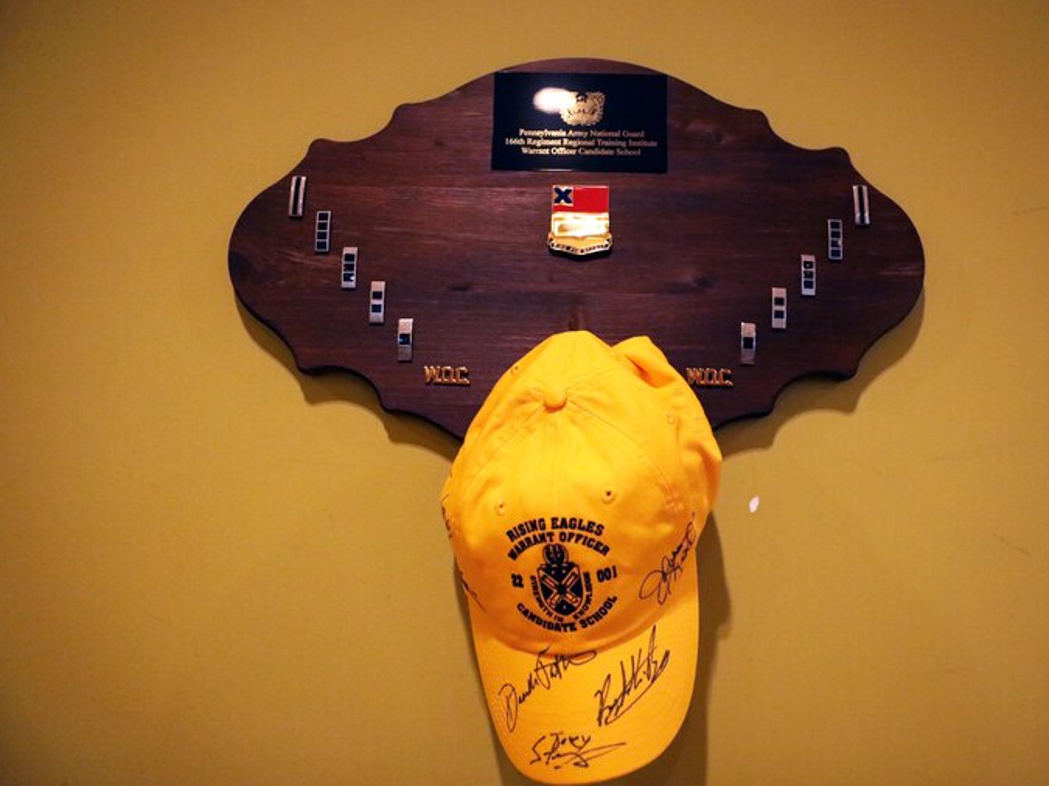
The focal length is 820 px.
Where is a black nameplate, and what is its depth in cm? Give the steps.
Position in the image: (578, 121)
Opposite edges: (493, 118), (664, 125)
Span in pixels = √((664 − 493)² + (125 − 118)²) = 171 px
Actual span ≈ 12.7 cm
Depth = focal length × actual span ÷ span in pixels = 820 × 12.7 ÷ 171 = 60.9 cm
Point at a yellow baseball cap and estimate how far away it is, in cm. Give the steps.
Position in the image: (583, 552)
Opposite edges: (580, 782), (589, 334)
Span in pixels = √((589 − 580)² + (782 − 334)²) = 448 px
Actual span ≈ 25.8 cm
Depth = focal length × actual span ÷ span in pixels = 820 × 25.8 ÷ 448 = 47.2 cm
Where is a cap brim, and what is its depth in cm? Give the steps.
Position in the image: (594, 692)
Opposite edges: (499, 737), (697, 643)
Span in pixels = √((697 − 499)² + (737 − 643)²) = 219 px
Actual span ≈ 12.6 cm
Depth = focal length × actual span ÷ span in pixels = 820 × 12.6 ÷ 219 = 47.2 cm
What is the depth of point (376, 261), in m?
0.592
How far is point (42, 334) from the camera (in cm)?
60.9
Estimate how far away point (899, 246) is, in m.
0.595
